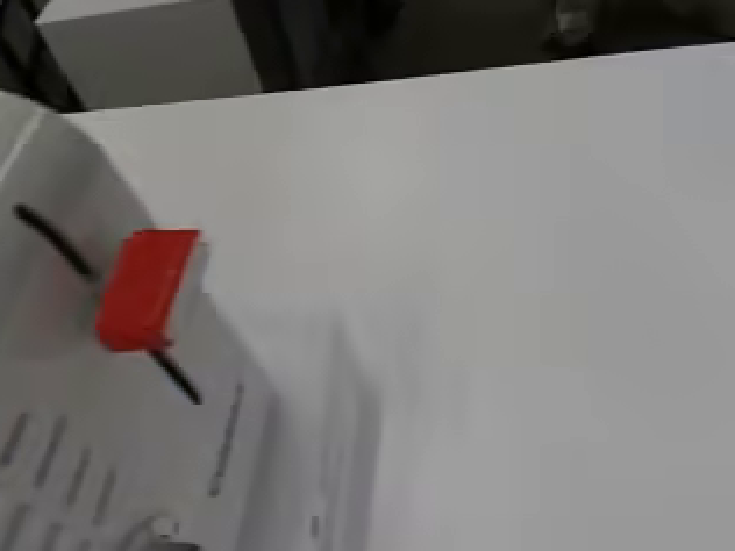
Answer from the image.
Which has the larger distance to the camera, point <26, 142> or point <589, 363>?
Point <589, 363>
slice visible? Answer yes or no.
No
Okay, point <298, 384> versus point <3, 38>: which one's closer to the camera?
Point <298, 384>
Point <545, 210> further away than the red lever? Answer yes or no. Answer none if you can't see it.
Yes
